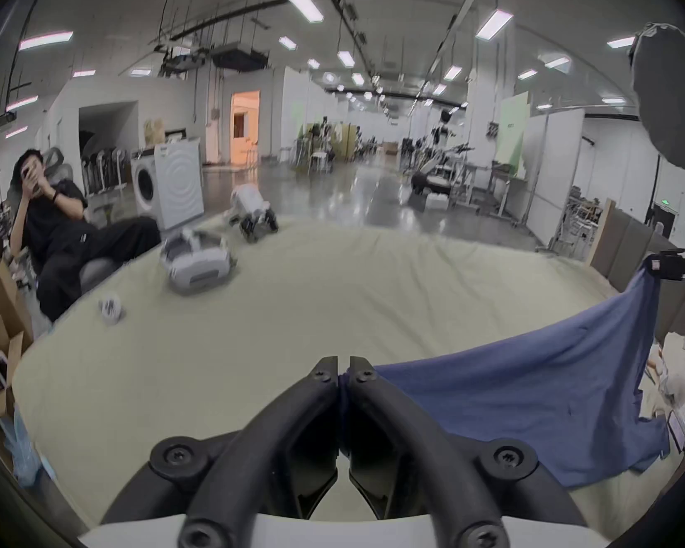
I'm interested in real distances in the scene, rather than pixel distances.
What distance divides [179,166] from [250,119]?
17.081 feet

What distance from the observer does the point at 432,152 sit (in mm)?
3531

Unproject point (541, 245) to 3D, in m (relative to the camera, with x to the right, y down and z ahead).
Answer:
(2.521, -0.309, 2.261)

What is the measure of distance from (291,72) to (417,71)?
3.677 m

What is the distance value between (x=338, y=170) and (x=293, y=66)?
3893 mm

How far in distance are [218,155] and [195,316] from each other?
294.03 inches

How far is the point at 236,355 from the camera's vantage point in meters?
0.385

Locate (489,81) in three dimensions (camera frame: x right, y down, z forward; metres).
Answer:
(3.479, -4.422, 3.482)

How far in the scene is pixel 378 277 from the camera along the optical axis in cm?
63.8

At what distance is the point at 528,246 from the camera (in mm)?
2276

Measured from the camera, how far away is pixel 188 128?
500.0cm

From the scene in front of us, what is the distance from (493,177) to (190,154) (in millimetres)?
4706

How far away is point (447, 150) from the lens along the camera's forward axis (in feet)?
10.561

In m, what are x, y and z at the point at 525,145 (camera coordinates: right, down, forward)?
(2.955, -1.992, 2.611)

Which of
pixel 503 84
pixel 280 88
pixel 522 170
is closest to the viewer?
pixel 522 170

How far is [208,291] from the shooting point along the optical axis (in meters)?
0.525

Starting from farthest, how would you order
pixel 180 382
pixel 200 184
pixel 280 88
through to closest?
pixel 280 88 → pixel 200 184 → pixel 180 382

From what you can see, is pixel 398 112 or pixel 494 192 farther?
pixel 398 112

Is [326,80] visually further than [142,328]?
Yes

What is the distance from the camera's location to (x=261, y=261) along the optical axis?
668mm

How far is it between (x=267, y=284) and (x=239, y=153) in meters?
7.090

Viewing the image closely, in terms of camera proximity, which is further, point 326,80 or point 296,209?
point 326,80

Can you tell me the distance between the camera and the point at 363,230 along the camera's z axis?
926 mm
